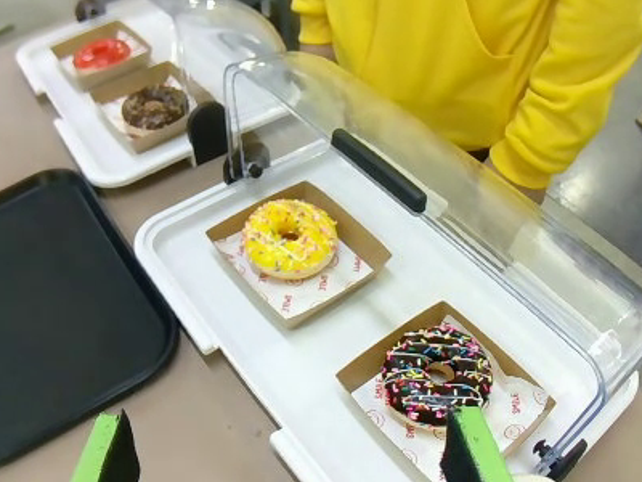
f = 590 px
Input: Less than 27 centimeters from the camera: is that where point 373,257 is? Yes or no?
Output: no
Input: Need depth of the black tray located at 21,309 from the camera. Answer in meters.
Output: 0.580 meters
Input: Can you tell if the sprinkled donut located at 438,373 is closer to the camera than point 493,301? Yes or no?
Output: yes
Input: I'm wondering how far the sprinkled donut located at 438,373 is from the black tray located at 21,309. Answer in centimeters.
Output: 44.0 centimeters
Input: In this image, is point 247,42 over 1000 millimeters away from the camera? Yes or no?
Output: no
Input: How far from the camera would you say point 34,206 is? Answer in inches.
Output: 26.7 inches
